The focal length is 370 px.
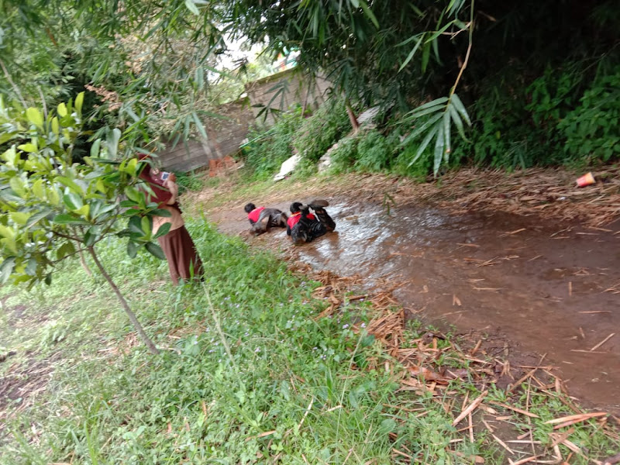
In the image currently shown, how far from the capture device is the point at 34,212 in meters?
1.79

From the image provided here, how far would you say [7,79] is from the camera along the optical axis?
3.34 meters

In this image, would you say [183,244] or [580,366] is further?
[183,244]

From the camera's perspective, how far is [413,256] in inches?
136

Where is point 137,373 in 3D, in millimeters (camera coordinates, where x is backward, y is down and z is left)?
(-2598, 992, 1216)

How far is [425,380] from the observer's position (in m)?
2.04

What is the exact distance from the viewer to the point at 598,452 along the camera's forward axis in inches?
60.2

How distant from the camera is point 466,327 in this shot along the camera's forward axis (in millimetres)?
2404

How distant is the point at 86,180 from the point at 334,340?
173cm

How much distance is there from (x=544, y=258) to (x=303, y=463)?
2.36 m

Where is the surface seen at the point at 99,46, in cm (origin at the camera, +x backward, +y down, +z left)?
(-371, -188, 212)

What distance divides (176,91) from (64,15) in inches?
55.1

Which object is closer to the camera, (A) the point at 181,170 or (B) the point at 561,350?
(B) the point at 561,350

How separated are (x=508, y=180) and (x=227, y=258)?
350 cm

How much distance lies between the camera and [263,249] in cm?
484

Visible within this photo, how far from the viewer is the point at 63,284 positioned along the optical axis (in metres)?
5.02

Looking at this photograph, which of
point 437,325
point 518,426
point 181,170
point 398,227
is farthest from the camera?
point 181,170

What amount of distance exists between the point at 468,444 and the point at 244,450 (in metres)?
1.06

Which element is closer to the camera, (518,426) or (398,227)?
(518,426)

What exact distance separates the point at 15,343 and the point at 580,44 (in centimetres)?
660

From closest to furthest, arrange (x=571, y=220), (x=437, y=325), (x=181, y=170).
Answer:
(x=437, y=325) → (x=571, y=220) → (x=181, y=170)

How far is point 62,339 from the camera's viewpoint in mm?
3441

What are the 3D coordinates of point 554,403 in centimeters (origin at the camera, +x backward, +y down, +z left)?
(-176, 82, -117)
